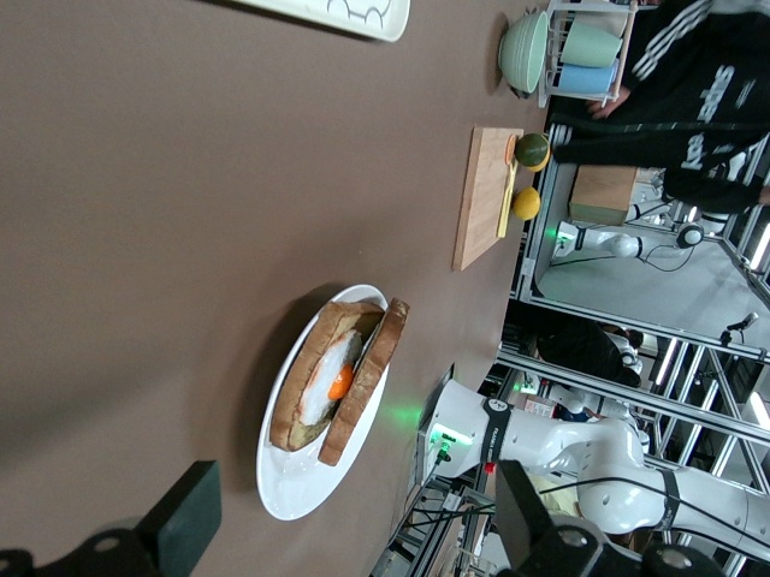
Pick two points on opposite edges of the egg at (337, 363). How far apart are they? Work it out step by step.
Physical span ≈ 8.8 cm
Edge pixels: (307, 424), (355, 330)
Span in pixels = √((355 - 307)² + (424 - 330)²) = 106 px
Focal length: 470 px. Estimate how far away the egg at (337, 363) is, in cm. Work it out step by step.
Depth = focal length × physical span / span in pixels = 470 × 8.8 / 106 = 39.0 cm
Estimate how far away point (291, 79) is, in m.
0.322
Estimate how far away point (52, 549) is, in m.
0.242
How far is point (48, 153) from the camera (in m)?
0.196
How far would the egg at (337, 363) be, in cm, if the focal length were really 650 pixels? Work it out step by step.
Depth = focal length × physical span / span in pixels = 650 × 8.8 / 106 = 54.0 cm
